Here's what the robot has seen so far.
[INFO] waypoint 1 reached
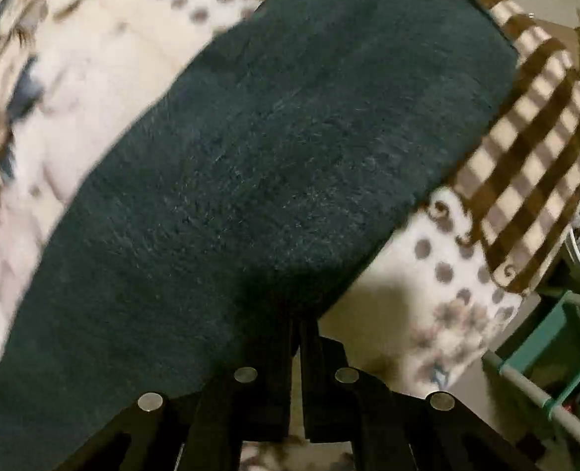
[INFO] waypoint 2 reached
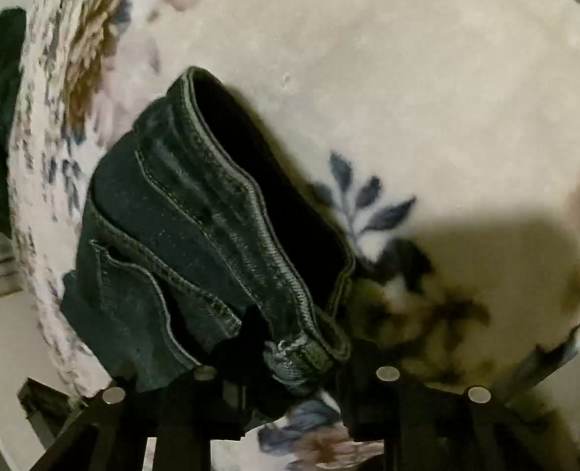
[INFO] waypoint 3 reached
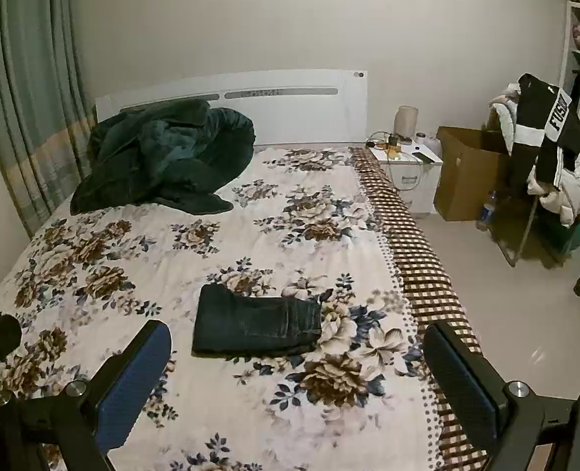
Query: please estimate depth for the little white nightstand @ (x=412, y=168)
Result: Maybe 1.865 metres.
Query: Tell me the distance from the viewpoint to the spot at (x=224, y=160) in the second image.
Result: About 0.098 metres from the camera.
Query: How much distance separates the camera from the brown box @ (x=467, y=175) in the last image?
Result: I'd estimate 1.818 metres.
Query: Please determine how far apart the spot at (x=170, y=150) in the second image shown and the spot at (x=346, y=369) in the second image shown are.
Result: Close to 0.096 metres.
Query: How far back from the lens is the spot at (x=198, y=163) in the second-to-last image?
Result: 0.101 metres, roughly.
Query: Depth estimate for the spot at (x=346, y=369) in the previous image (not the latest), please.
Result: Roughly 0.080 metres from the viewpoint.
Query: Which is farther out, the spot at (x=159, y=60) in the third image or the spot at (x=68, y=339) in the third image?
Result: I think the spot at (x=159, y=60) in the third image.
